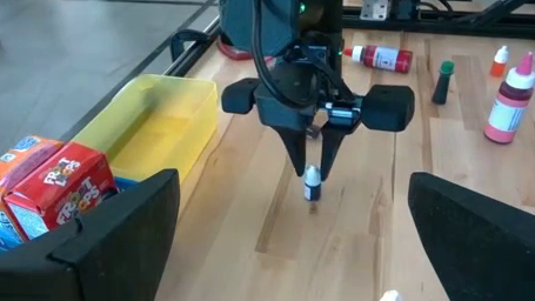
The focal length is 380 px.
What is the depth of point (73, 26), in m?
2.543
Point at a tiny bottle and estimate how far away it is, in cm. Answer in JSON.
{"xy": [517, 87], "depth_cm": 38.8}
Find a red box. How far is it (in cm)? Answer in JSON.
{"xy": [67, 185], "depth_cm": 30.4}
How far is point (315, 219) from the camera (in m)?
0.374
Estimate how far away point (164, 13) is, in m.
2.585
